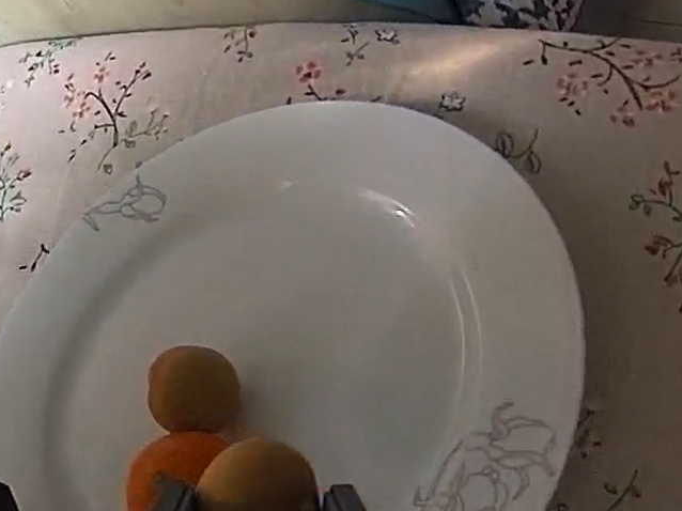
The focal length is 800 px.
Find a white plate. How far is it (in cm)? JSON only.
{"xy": [385, 288], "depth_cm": 23.8}
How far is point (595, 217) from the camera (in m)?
0.222
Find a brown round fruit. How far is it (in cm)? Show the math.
Pixel: (189, 385)
Edges: (148, 388), (239, 388)
Apparent size = 239 - 148 = 91 px
True size: about 2.6 cm
Depth = focal length * true size / apparent size = 800 * 2.6 / 91 = 22.9 cm
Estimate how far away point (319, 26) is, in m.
0.317
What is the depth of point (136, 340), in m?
0.274
